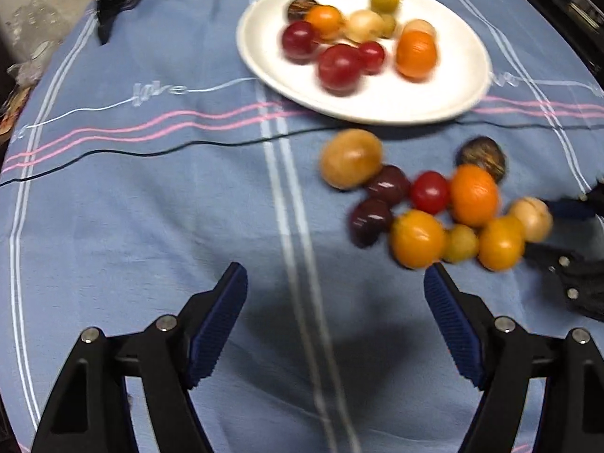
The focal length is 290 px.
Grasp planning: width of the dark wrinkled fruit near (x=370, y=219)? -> 3.2 centimeters.
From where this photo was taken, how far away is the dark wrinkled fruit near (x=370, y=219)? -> 17.9 centimeters.
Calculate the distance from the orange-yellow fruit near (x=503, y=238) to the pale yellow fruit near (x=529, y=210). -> 4.2 centimeters.
